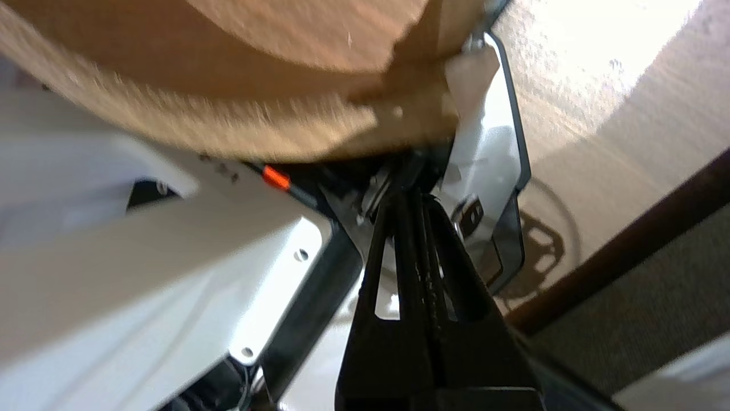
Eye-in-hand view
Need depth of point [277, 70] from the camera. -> 214 mm.
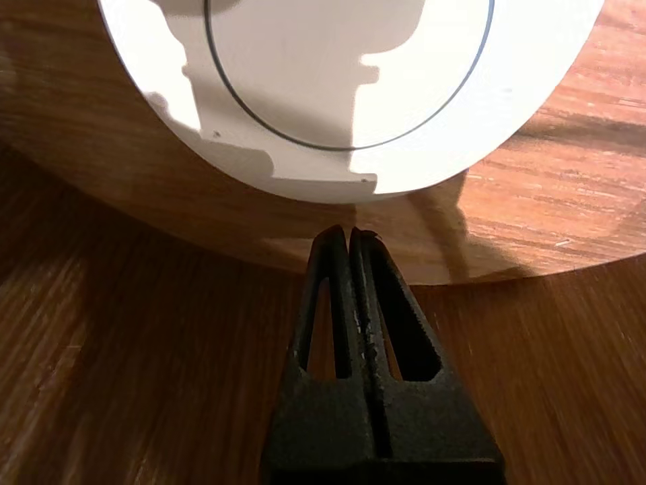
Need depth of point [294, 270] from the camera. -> 183 mm.
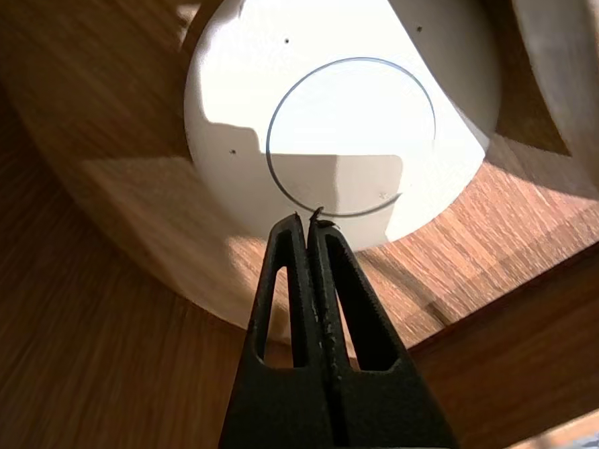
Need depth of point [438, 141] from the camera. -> 131 mm.
